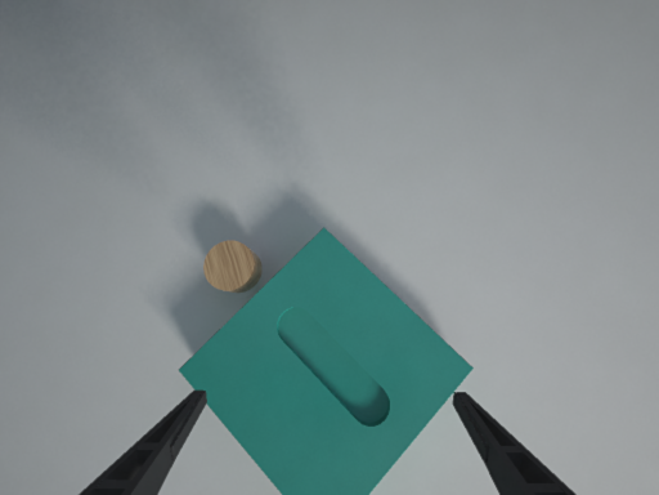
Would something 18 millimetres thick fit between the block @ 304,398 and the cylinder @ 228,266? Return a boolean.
False
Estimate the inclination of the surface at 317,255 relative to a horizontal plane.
About 0°
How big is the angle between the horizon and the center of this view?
About 77°
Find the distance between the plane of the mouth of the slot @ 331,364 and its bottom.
About 7 millimetres
